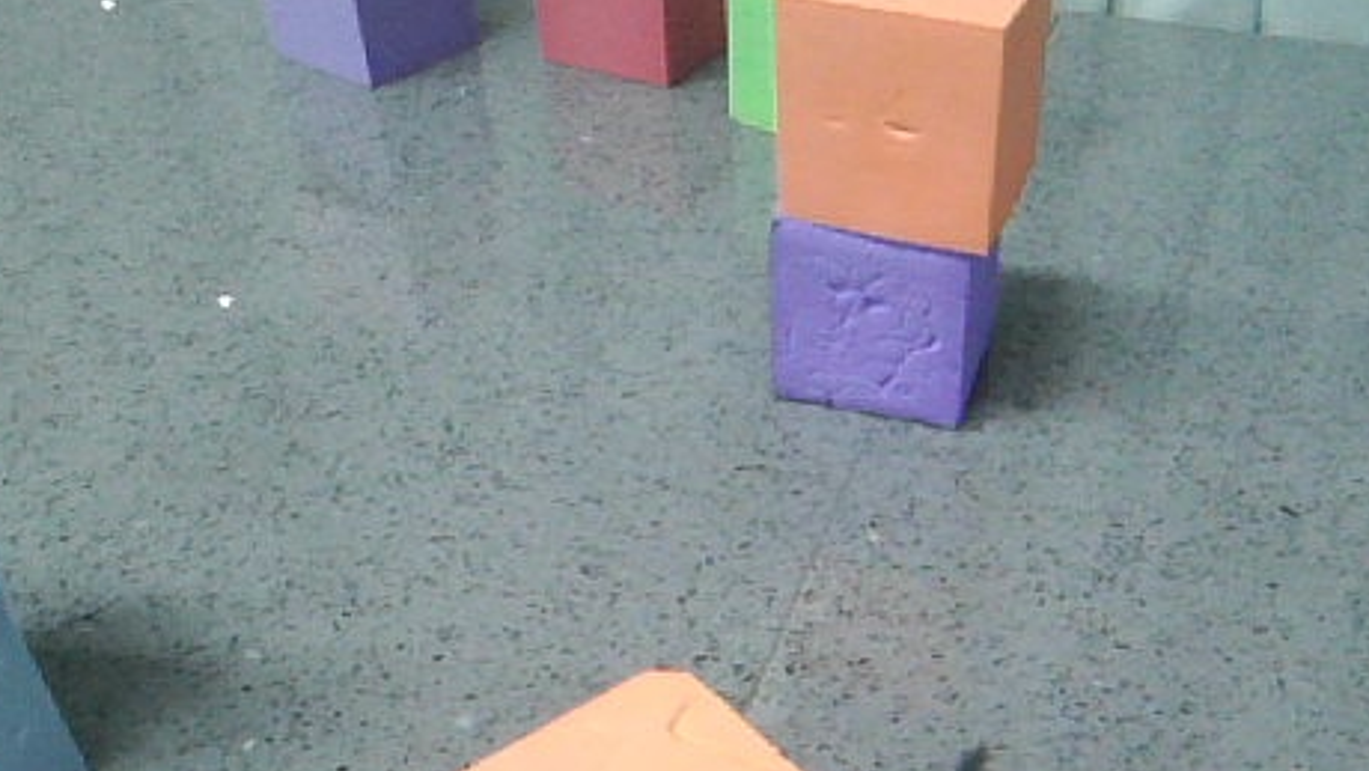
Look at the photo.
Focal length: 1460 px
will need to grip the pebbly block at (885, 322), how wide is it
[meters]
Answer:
0.063m
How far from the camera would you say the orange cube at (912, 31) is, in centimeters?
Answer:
36.5cm
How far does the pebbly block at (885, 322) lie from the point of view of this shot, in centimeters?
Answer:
42.1cm
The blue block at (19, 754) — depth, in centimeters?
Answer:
31.4cm
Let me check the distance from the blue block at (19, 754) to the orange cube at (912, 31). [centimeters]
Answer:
26.2cm
